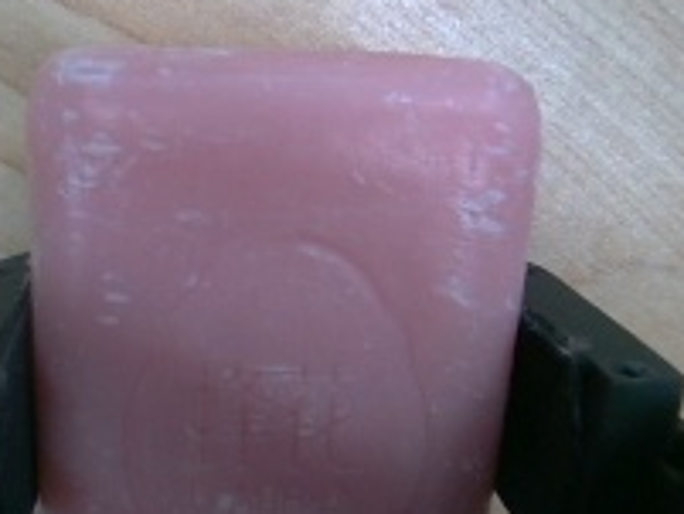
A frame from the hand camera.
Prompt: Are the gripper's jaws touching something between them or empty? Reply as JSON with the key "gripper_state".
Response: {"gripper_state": "touching something between them"}

Prompt: Find the distance between pixel (576, 59) and the pink soap bar seen at (277, 369). (Unit: centimetres) Tell me briefly.
Response: That's roughly 6.0 cm.

Prompt: how far is it pixel (171, 502) to pixel (433, 325)
(Unit: centimetres) Tell me briefly.
Response: I get 3.2 cm.

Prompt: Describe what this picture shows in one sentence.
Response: A pink, rounded-cornered bar that looks like soap, with a faint round imprint and whitish scuffs, sits between two dark gripper jaws above a light wood-grain surface.

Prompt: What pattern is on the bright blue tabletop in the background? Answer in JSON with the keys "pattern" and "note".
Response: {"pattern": "wood grain", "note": "The surface is not bright blue; it is a light tan wood colour."}

